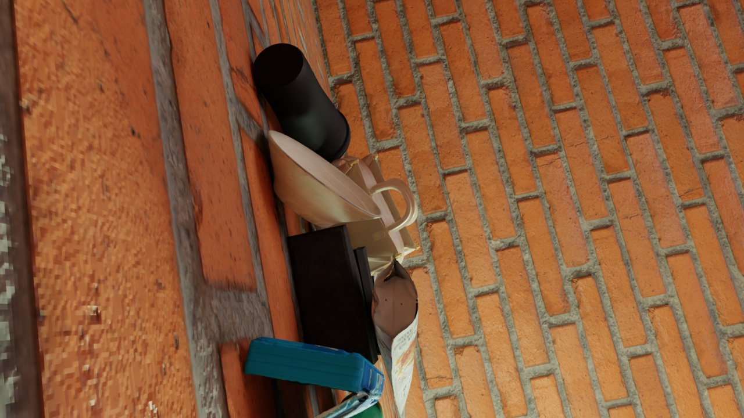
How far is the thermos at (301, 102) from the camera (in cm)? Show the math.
Edge pixels: (264, 48), (336, 159)
Real size across the view ≈ 19.7 cm
Size in pixels = sqrt((336 - 264)^2 + (159 - 48)^2) = 132 px
Focal length ≈ 530 px
Depth = focal length * real size / size in pixels = 530 * 19.7 / 132 = 79.1 cm
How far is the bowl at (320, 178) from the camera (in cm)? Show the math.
Edge pixels: (268, 140), (380, 216)
Real size across the view ≈ 17.3 cm
Size in pixels = sqrt((380 - 268)^2 + (216 - 140)^2) = 135 px
Depth = focal length * real size / size in pixels = 530 * 17.3 / 135 = 67.9 cm
